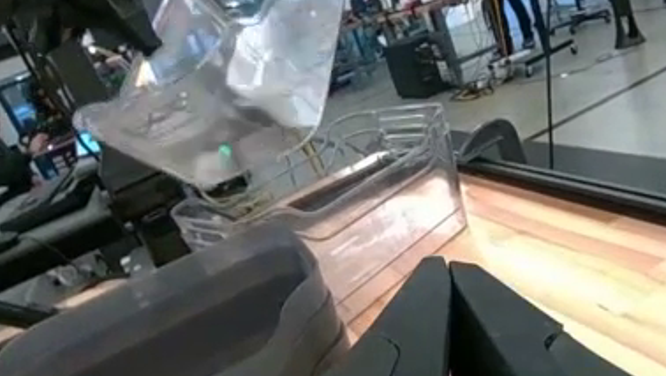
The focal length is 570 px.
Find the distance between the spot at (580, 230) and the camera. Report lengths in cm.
47.8 cm
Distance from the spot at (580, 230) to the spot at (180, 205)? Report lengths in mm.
425 mm
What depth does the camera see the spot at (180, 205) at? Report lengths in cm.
66.0 cm
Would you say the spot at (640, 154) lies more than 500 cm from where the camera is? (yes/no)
no
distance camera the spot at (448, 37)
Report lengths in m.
4.283 m
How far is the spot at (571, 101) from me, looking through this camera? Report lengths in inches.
127.2 in
